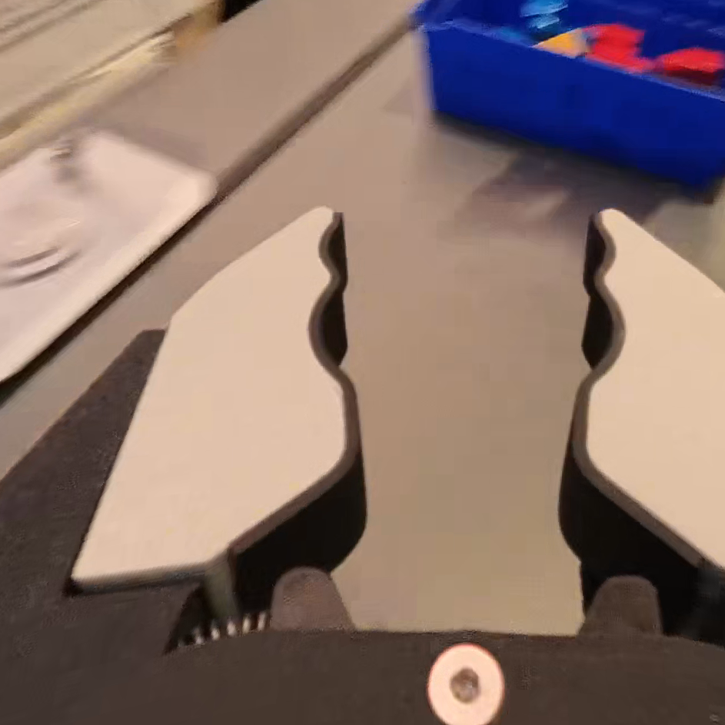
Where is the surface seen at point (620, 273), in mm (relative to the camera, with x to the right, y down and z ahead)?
(45, -16, 99)

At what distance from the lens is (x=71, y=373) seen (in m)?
0.44

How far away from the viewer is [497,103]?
0.51 meters

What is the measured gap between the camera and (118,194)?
51.6cm

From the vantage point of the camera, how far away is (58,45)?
1.161 ft

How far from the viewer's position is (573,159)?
50.9 cm

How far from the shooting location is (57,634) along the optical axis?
0.07m

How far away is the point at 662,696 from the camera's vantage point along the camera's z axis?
0.05 m

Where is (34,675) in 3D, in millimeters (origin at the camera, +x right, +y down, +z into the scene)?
(-26, 25, 64)

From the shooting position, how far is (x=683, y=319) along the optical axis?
8.8 centimetres

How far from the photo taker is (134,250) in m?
0.48
